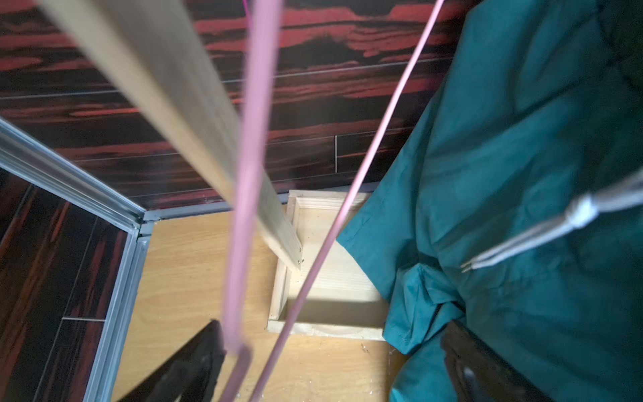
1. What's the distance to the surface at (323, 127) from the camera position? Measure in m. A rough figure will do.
0.35
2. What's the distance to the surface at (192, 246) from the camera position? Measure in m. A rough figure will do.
0.45
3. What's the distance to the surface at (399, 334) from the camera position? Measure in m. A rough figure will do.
0.33
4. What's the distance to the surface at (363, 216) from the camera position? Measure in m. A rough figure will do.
0.41
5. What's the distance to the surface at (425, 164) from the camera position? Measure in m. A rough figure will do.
0.30
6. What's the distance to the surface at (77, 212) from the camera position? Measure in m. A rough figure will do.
0.40
